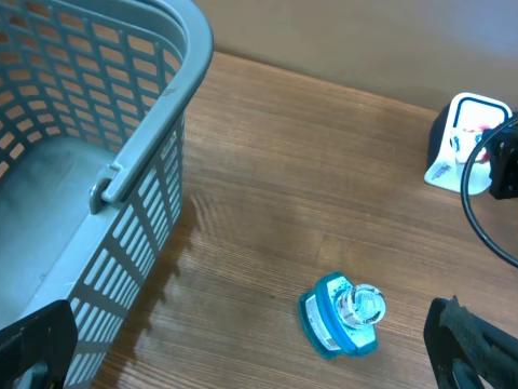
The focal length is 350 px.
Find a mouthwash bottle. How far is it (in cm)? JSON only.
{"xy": [341, 307], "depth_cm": 29.9}
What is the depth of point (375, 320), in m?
0.28
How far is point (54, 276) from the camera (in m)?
0.17
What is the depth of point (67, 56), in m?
0.36
